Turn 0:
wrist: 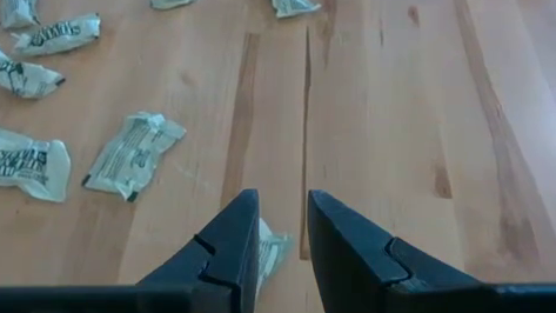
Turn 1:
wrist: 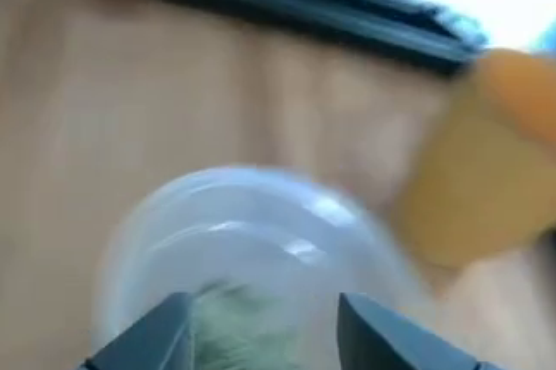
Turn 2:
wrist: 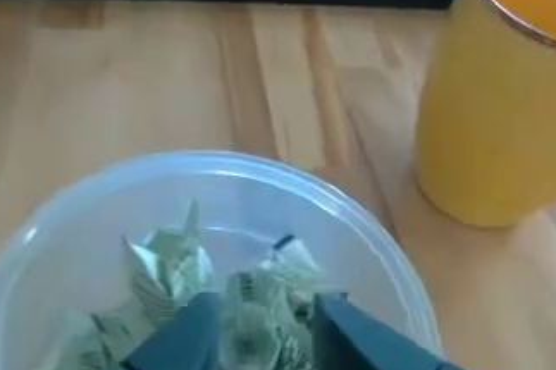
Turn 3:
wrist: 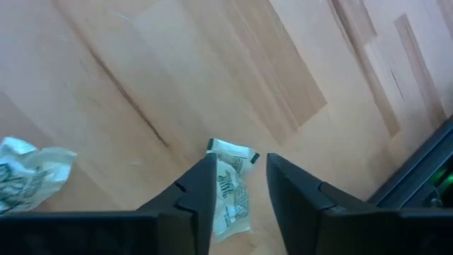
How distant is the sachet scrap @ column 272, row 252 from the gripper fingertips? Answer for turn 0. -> I estimate 9.2 centimeters.
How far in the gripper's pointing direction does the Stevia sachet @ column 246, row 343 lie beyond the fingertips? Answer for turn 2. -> It's 2.0 centimeters.
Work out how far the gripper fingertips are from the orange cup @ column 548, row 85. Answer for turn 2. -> Something like 14.5 centimeters.
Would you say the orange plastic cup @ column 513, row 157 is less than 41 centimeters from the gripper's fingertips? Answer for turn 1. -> Yes.
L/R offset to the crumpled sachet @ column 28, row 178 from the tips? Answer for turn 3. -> It comes to 9.3 centimeters to the left.
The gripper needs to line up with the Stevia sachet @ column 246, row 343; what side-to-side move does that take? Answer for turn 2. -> About 0.5 centimeters to the left.
